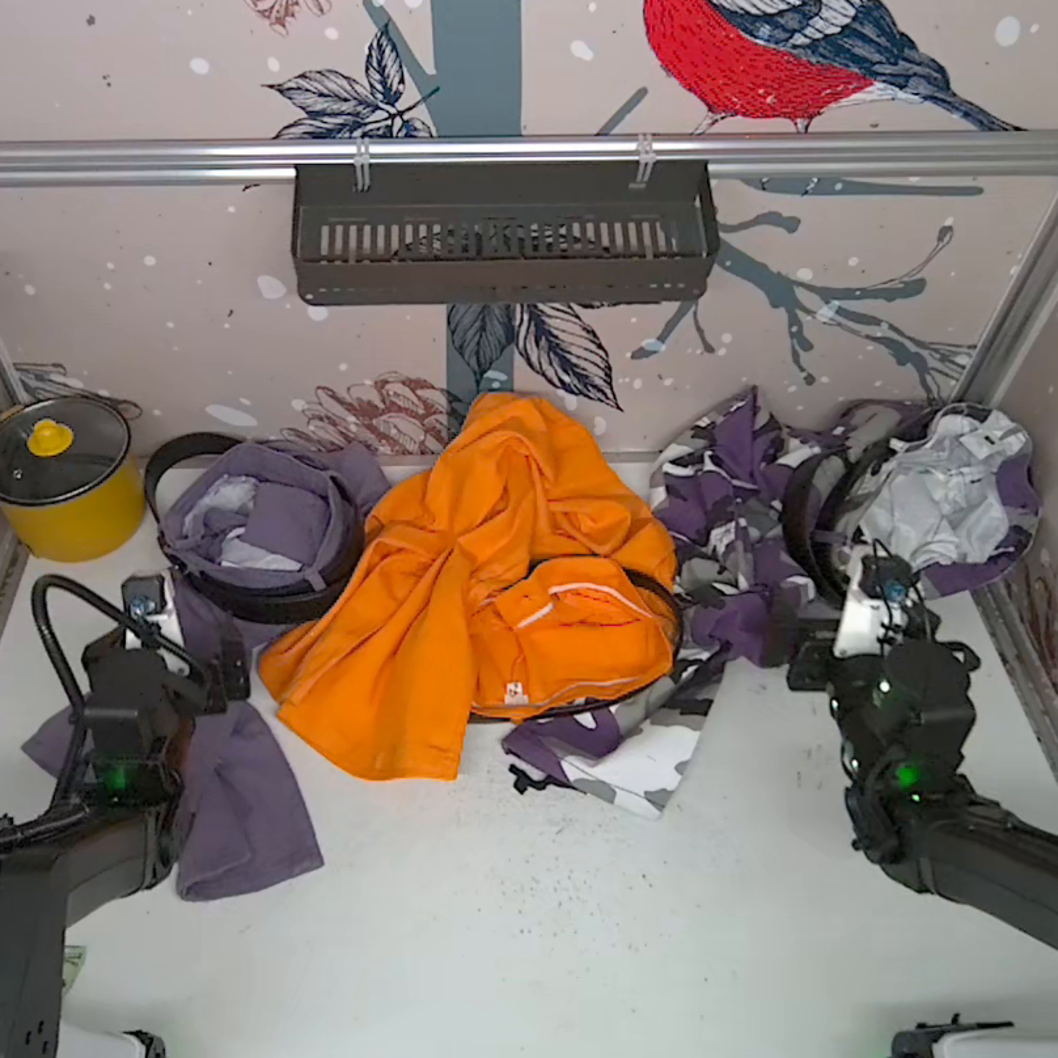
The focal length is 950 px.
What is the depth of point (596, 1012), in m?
0.84
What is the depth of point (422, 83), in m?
0.93
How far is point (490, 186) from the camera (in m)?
0.95
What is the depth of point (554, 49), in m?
0.90
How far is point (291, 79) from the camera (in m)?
0.92
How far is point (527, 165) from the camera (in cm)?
95.5
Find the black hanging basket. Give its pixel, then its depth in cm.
(400, 235), 108.2 cm
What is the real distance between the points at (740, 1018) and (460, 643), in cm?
41.7
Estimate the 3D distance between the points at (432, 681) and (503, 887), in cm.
20.6
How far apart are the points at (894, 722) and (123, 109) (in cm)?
88.3
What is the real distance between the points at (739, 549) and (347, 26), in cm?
65.5
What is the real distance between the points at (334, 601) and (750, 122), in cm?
64.4
